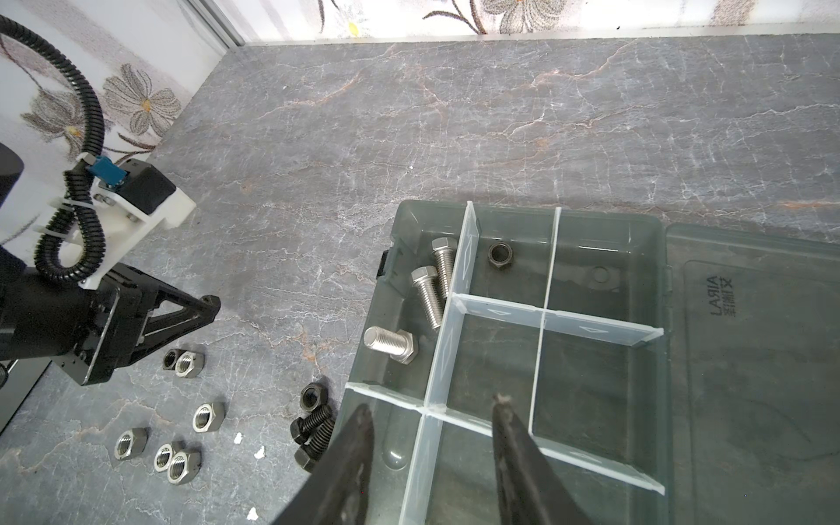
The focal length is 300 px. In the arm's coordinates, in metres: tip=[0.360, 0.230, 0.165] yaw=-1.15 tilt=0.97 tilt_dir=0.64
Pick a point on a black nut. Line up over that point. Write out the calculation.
Black nut: pixel (313, 394)
Going straight down, the gripper lands at: (474, 420)
Offset right in the image ≈ -0.157 m
Offset up in the image ≈ 0.017 m
Image right, in the arm's axes = (cos(yaw), sin(yaw)) = (cos(-1.15), sin(-1.15)) = (0.408, -0.913)
Image up, in the arm's axes = (-sin(yaw), cos(yaw)) = (0.913, 0.408)
Move = offset right · image right + offset up · image up = -0.157 · (0.408, -0.913) + 0.017 · (0.913, 0.408) = (-0.049, 0.150) m
New position = tip + move = (0.360, 0.230) + (-0.049, 0.150) = (0.311, 0.380) m
Distance to move = √((-0.049)² + 0.150²) = 0.158 m
Lined up already (within 0.02 m)? 0.158 ≥ 0.02, so no
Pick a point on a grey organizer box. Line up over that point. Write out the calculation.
Grey organizer box: pixel (552, 336)
Going straight down, the gripper lands at: (474, 420)
Offset right in the image ≈ 0.056 m
Offset up in the image ≈ 0.054 m
Image right, in the arm's axes = (cos(yaw), sin(yaw)) = (cos(-1.15), sin(-1.15)) = (0.408, -0.913)
Image up, in the arm's axes = (-sin(yaw), cos(yaw)) = (0.913, 0.408)
Move = offset right · image right + offset up · image up = 0.056 · (0.408, -0.913) + 0.054 · (0.913, 0.408) = (0.072, -0.029) m
New position = tip + move = (0.360, 0.230) + (0.072, -0.029) = (0.432, 0.201) m
Distance to move = √(0.072² + (-0.029)²) = 0.078 m
Lined up already (within 0.02 m)? 0.078 ≥ 0.02, so no
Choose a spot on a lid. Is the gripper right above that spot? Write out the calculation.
Lid: pixel (757, 287)
Going straight down, the gripper lands at: (474, 420)
Offset right in the image ≈ 0.190 m
Offset up in the image ≈ 0.077 m
Image right, in the arm's axes = (cos(yaw), sin(yaw)) = (cos(-1.15), sin(-1.15)) = (0.408, -0.913)
Image up, in the arm's axes = (-sin(yaw), cos(yaw)) = (0.913, 0.408)
Move = offset right · image right + offset up · image up = 0.190 · (0.408, -0.913) + 0.077 · (0.913, 0.408) = (0.148, -0.142) m
New position = tip + move = (0.360, 0.230) + (0.148, -0.142) = (0.508, 0.088) m
Distance to move = √(0.148² + (-0.142)²) = 0.205 m
Lined up (within 0.02 m)? 0.205 ≥ 0.02, so no
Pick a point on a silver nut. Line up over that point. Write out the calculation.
Silver nut: pixel (129, 445)
Going straight down, the gripper lands at: (474, 420)
Offset right in the image ≈ -0.360 m
Offset up in the image ≈ -0.028 m
Image right, in the arm's axes = (cos(yaw), sin(yaw)) = (cos(-1.15), sin(-1.15)) = (0.408, -0.913)
Image up, in the arm's axes = (-sin(yaw), cos(yaw)) = (0.913, 0.408)
Move = offset right · image right + offset up · image up = -0.360 · (0.408, -0.913) + (-0.028) · (0.913, 0.408) = (-0.172, 0.317) m
New position = tip + move = (0.360, 0.230) + (-0.172, 0.317) = (0.188, 0.547) m
Distance to move = √((-0.172)² + 0.317²) = 0.361 m
Lined up already (within 0.02 m)? 0.361 ≥ 0.02, so no
